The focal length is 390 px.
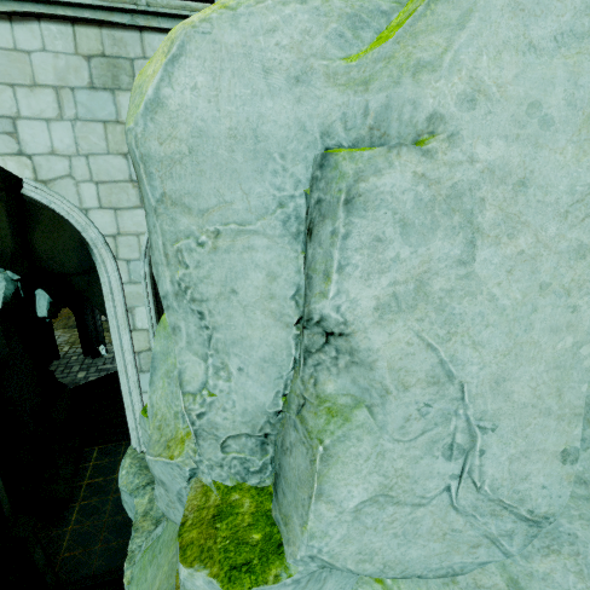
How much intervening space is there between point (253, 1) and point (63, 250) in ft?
62.5

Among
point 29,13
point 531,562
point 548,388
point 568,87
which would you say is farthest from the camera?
point 29,13

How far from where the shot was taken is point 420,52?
164 centimetres

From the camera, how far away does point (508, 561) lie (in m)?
1.99

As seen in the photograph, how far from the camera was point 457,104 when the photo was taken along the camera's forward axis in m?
1.60

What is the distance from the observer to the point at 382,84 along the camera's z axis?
5.59ft

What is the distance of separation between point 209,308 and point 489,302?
1436mm

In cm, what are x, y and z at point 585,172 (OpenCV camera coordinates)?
(126, -53, 161)

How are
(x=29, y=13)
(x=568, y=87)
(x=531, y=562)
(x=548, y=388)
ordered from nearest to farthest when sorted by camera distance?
1. (x=568, y=87)
2. (x=548, y=388)
3. (x=531, y=562)
4. (x=29, y=13)

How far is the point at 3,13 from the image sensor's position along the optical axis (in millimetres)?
5350

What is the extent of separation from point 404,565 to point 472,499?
54 cm

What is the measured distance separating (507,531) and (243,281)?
1.91 meters

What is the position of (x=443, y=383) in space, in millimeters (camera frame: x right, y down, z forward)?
(704, 421, 1776)

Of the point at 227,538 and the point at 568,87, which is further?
the point at 227,538

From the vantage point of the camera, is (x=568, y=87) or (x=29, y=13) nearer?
(x=568, y=87)

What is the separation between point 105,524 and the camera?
1656cm

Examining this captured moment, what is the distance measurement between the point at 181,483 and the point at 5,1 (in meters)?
6.32

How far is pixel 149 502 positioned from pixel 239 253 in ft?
19.9

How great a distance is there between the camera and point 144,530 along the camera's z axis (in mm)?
6001

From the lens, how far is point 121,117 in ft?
19.6

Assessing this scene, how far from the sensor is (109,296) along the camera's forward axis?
21.8 ft

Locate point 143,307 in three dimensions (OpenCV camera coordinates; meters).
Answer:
(-2.59, 0.23, 6.85)
